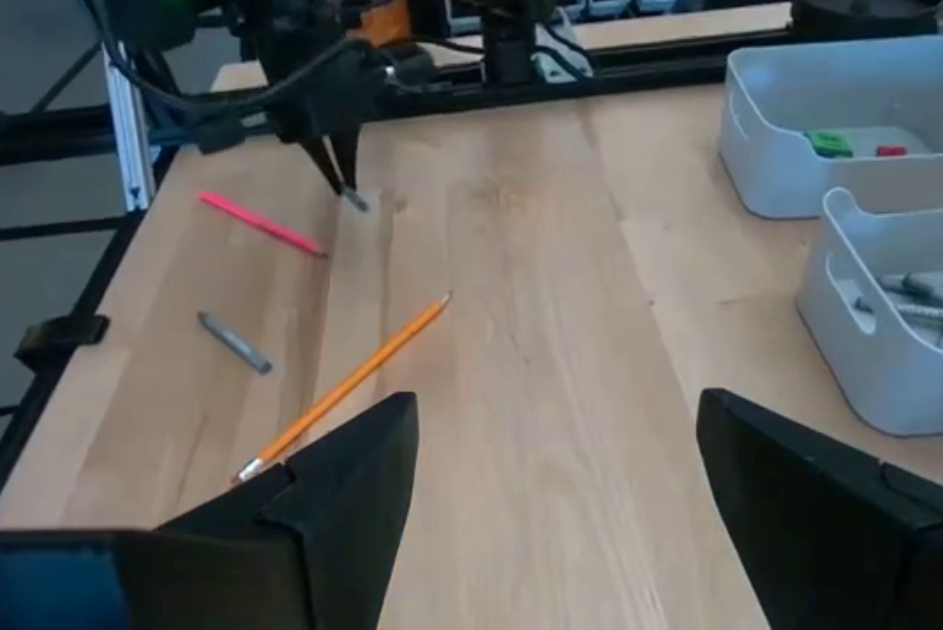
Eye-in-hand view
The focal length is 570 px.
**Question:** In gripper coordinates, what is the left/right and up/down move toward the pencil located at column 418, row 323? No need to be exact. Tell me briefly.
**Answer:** It's 69mm left and 91mm down.

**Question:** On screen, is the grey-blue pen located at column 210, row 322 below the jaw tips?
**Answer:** No.

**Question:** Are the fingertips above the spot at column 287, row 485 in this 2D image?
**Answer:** Yes.

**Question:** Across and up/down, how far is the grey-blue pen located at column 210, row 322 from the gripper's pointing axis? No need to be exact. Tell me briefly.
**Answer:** It's 224mm left and 95mm down.

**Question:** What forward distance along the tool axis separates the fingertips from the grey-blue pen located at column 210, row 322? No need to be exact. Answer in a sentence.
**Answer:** Only counting the approach direction, the grey-blue pen located at column 210, row 322 is forward of the fingertip plane by 291mm.

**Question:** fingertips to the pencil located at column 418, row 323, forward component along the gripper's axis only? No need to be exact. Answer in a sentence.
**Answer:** Ignoring sideways offset, the pencil located at column 418, row 323 is ahead of the fingertips along the tool axis by 279mm.

